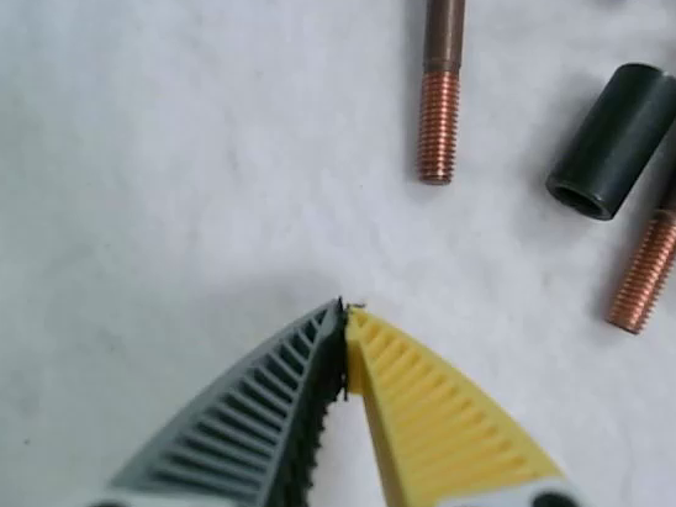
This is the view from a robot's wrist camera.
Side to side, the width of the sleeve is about 0.018 m.
